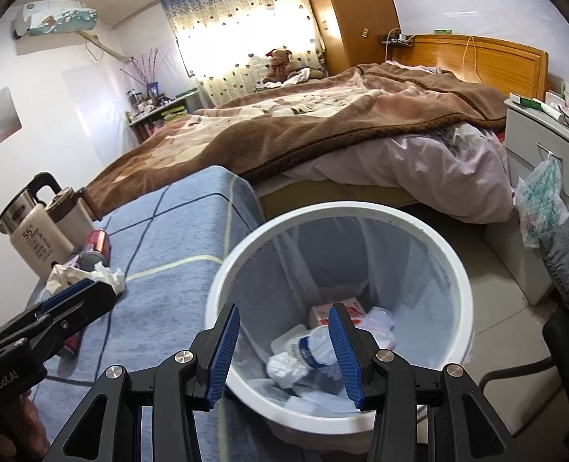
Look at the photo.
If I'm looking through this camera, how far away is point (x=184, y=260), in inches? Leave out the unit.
10.9
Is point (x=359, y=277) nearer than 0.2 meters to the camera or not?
No
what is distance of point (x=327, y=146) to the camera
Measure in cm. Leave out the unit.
56.3
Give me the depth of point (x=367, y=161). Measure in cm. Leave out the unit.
57.7
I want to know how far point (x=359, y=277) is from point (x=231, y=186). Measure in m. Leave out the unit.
0.289
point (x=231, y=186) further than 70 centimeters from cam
No
